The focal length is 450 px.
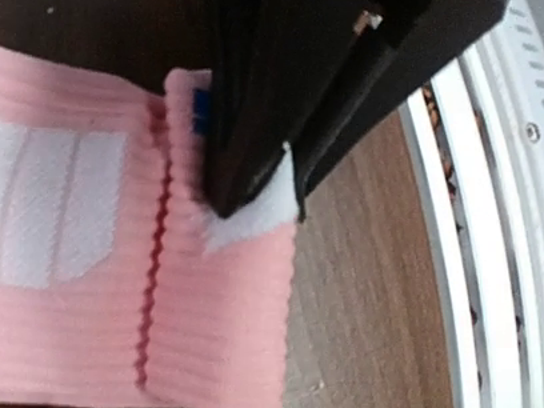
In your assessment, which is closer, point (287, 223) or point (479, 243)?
point (287, 223)

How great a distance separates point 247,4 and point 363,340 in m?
0.108

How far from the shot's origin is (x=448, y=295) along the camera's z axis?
0.161 metres

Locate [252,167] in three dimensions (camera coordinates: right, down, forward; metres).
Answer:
(-0.004, -0.008, 0.093)

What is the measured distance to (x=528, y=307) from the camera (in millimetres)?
180

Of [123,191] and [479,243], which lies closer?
[123,191]

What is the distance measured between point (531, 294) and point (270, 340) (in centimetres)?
14.6

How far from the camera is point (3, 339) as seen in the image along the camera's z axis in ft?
0.295

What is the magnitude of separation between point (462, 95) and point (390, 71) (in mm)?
117

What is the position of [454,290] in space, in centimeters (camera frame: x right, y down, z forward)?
(7.1, 3.3, 16.3)

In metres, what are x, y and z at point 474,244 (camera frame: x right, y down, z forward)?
(0.083, 0.016, 0.171)

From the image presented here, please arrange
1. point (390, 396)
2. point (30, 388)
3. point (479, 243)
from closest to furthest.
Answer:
point (30, 388) < point (390, 396) < point (479, 243)

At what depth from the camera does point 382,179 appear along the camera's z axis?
15.6cm

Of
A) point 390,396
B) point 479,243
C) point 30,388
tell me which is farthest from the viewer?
point 479,243

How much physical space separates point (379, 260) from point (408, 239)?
0.052 feet

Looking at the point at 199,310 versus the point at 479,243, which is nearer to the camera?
the point at 199,310

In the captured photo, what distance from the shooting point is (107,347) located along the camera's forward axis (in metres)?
0.102

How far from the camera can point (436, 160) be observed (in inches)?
6.64

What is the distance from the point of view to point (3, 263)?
0.303ft

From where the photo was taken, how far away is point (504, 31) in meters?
0.205

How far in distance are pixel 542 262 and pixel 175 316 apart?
6.82 inches

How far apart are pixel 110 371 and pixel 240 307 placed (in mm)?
39

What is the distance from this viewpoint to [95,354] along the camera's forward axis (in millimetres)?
101
